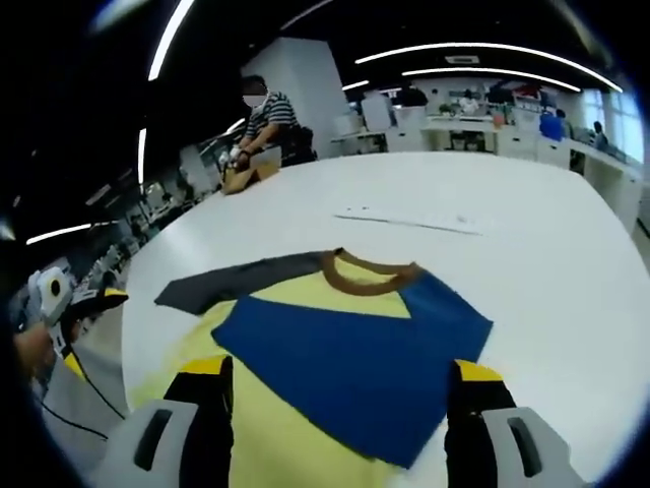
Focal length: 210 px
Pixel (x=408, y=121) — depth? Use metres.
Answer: ~1.763 m
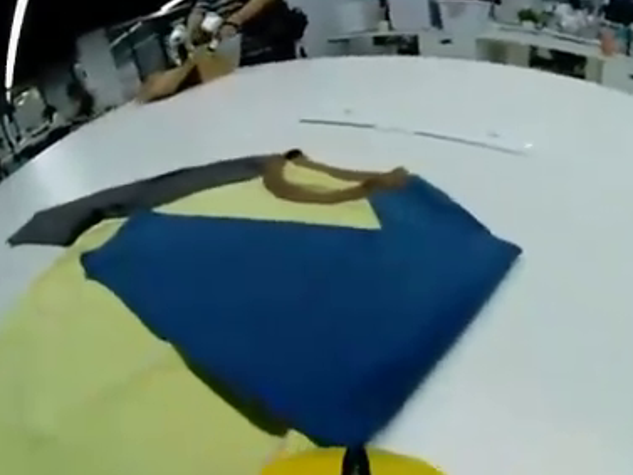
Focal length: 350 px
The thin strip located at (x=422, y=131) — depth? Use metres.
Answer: ~0.375 m
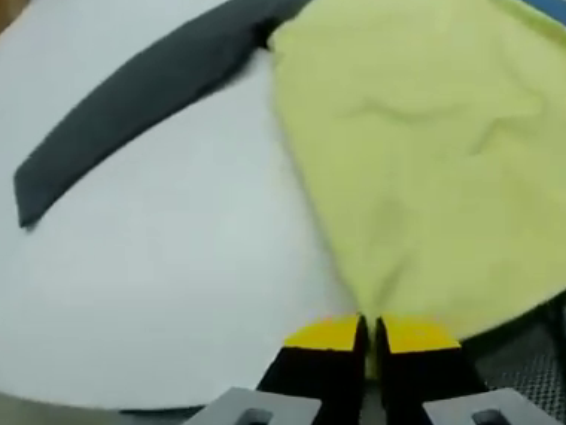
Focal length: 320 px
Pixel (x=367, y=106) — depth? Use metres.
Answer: ~0.195 m
